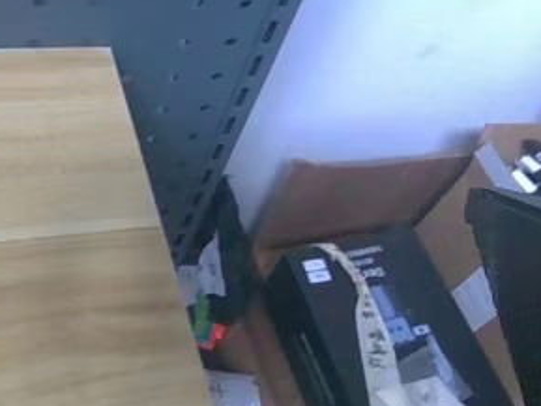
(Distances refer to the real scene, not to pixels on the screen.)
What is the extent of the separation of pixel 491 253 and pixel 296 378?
70.7 cm

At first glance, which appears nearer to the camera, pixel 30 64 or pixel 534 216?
pixel 534 216

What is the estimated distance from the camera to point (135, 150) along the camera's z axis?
1.038 feet

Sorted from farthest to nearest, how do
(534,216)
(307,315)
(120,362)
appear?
1. (307,315)
2. (120,362)
3. (534,216)

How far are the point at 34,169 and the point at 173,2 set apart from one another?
0.11m

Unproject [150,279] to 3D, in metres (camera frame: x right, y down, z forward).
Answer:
(-0.044, 0.028, 0.274)

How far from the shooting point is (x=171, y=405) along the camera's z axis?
0.24m

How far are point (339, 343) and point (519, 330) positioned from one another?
0.67m

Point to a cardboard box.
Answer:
(399,350)

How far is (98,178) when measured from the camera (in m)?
0.30

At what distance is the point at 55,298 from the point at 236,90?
224 millimetres

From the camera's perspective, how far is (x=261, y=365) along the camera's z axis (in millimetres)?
834

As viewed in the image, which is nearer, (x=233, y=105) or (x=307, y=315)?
(x=233, y=105)

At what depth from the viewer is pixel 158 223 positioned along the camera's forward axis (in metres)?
0.29

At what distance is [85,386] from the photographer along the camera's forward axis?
23.4cm

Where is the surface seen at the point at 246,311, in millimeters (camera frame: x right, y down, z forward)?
(-30, 122, 862)

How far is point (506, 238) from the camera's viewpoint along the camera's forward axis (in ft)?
0.33

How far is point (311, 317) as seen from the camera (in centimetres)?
76.2
